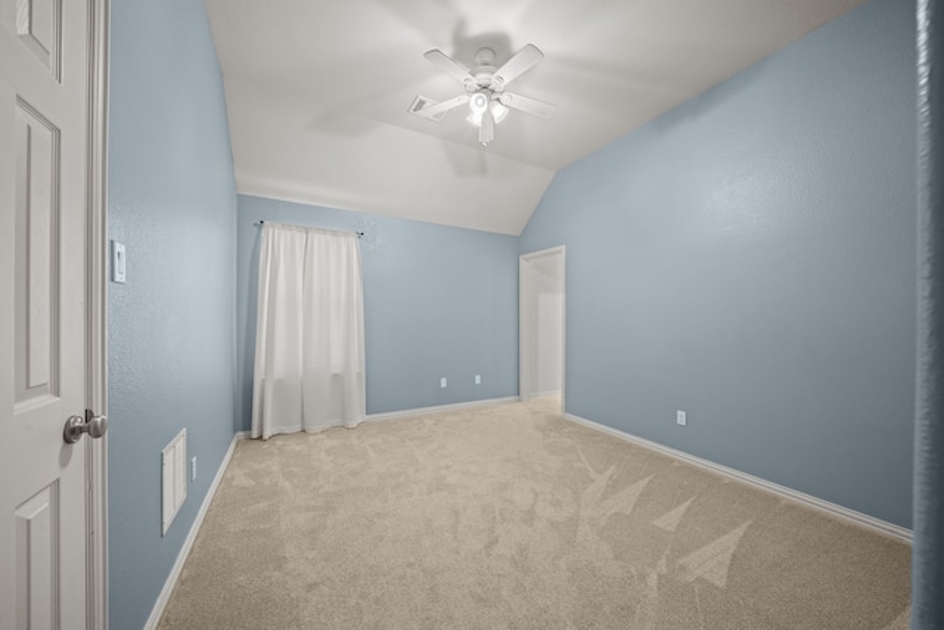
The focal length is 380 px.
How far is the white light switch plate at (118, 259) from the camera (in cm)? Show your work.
Edges: (118, 242), (119, 283)
Physical size ≈ 12.4 cm
Size in pixels = √((119 − 118)² + (283 − 242)²) = 41 px
Distance = focal length × physical size / size in pixels = 380 × 12.4 / 41 = 114.9 cm
